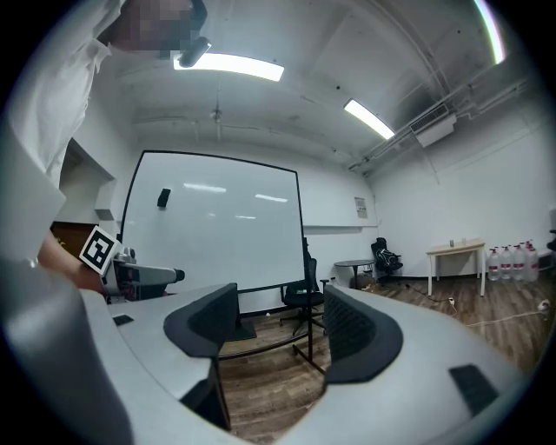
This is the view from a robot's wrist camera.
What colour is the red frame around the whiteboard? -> The frame is black, not red.
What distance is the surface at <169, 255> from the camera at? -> The camera is 2.0 feet from the surface at <169, 255>.
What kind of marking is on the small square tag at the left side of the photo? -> It has a black and white blocky pattern, like a printed fiducial marker.
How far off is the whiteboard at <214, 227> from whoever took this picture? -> I'd estimate 2.5 feet.
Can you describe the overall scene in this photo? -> It is a fisheye view of a white-walled room with a wood-look floor and bright ceiling lights. A framed whiteboard stands in the middle, with chairs and tables further back and several bottles by the right wall. Someone is partly visible at the left, and two dark gripper jaws are in the foreground.
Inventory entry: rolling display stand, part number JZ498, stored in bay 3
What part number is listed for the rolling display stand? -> The part number listed for the rolling display stand is JZ498.
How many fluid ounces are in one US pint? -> There are 16 US fluid ounces in one US pint.
